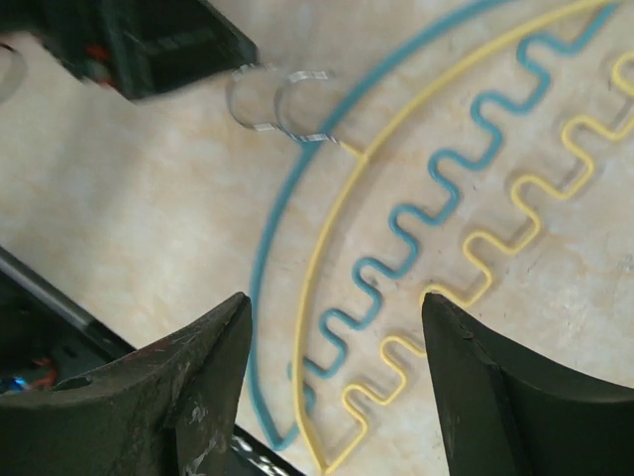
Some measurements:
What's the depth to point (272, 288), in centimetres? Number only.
34.4
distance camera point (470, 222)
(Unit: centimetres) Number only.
29.4
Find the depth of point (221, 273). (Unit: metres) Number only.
0.357
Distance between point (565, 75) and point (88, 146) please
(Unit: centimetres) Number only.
38.4
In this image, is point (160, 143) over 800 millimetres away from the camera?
No
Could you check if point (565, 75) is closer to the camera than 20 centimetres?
No
